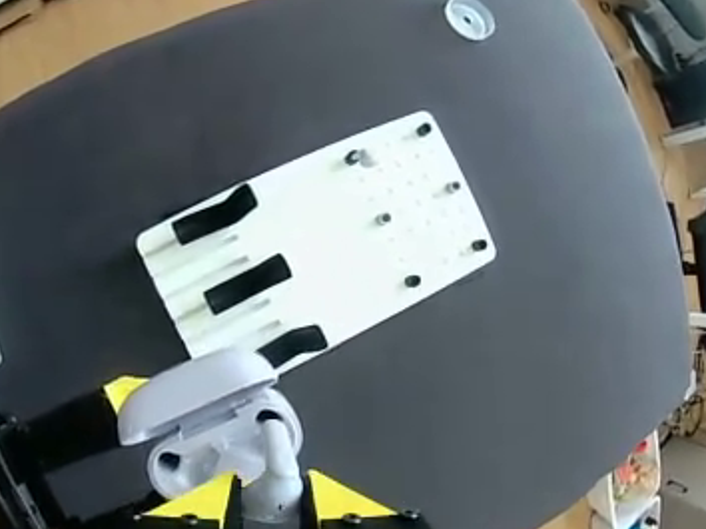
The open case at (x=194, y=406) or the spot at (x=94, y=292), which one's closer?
The open case at (x=194, y=406).
